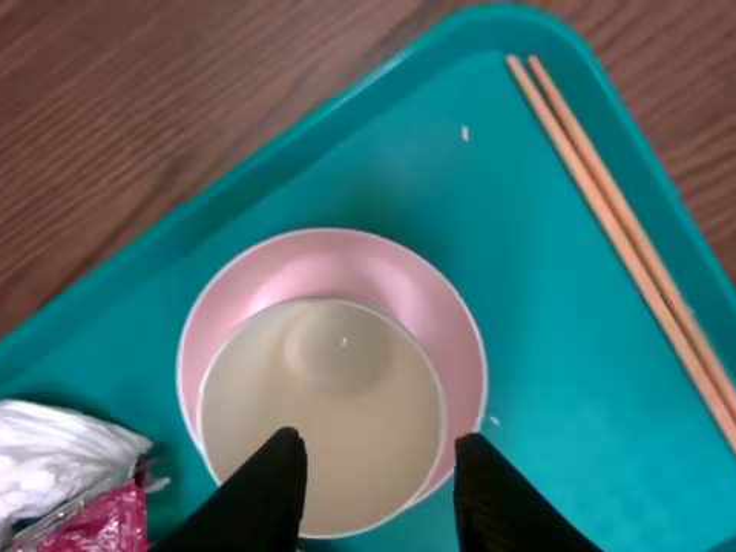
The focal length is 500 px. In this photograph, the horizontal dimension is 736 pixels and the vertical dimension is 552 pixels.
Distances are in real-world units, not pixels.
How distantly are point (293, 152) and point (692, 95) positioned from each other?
7.14 inches

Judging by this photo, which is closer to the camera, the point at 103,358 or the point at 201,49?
the point at 201,49

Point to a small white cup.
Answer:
(319, 382)

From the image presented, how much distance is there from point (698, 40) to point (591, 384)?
16.4 cm

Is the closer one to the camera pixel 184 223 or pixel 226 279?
pixel 226 279

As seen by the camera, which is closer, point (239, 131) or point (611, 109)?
point (611, 109)

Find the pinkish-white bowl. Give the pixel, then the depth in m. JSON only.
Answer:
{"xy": [348, 252], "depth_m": 0.183}

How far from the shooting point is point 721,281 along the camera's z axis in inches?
8.45

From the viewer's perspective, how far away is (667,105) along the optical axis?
22.1cm

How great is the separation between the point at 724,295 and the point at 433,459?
0.524 feet

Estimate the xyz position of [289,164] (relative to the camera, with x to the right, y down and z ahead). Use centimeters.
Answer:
(-3.5, -4.9, 22.2)

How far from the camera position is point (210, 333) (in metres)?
0.19

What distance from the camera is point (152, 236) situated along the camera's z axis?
22.3 centimetres

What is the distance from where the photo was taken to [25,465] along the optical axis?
223 millimetres

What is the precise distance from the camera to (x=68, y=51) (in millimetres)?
228

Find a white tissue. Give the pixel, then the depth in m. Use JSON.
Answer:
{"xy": [28, 451], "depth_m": 0.223}

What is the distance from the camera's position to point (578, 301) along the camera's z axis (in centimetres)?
23.3

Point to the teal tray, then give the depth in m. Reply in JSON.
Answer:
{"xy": [581, 430], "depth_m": 0.243}

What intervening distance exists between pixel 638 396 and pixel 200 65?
0.26 meters

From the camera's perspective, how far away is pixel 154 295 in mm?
240

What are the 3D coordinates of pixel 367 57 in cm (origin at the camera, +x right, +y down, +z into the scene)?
(0.0, -9.8, 22.3)
